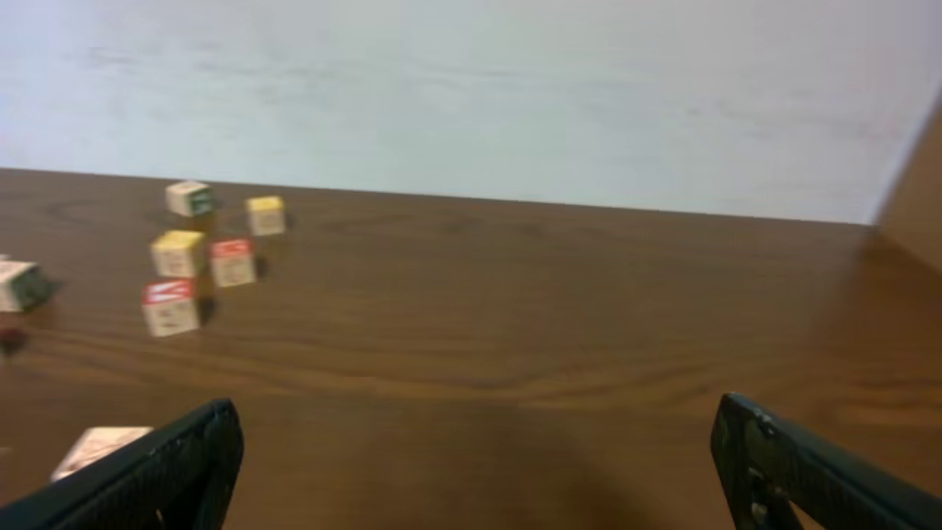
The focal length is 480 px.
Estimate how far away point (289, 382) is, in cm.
32.7
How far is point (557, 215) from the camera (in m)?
0.589
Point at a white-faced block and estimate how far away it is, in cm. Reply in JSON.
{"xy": [171, 314], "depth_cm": 35.3}
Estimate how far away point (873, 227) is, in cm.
63.4
